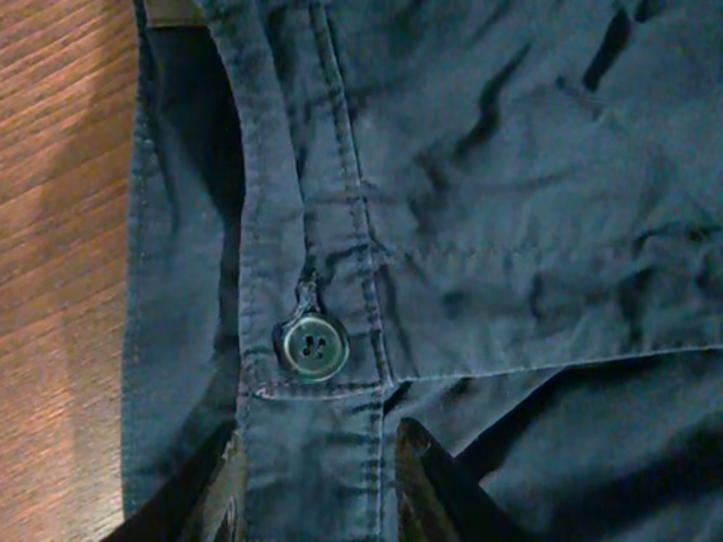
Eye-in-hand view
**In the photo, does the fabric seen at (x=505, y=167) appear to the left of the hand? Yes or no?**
no

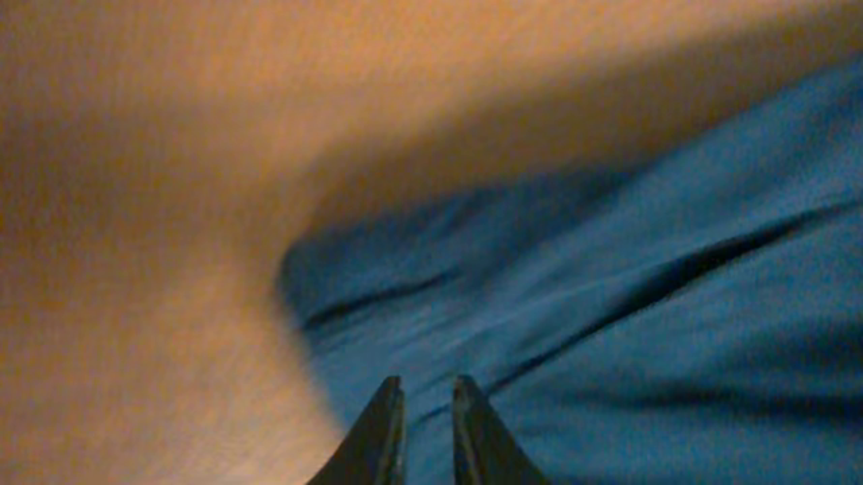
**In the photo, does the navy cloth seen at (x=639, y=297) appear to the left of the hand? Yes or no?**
no

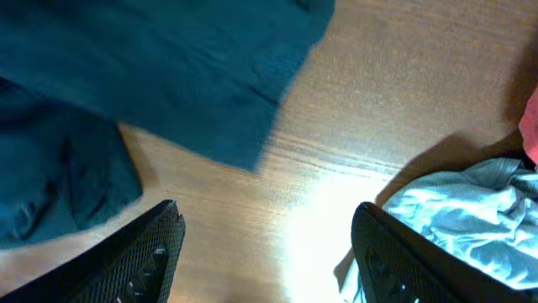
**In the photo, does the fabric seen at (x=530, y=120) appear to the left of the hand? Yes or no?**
no

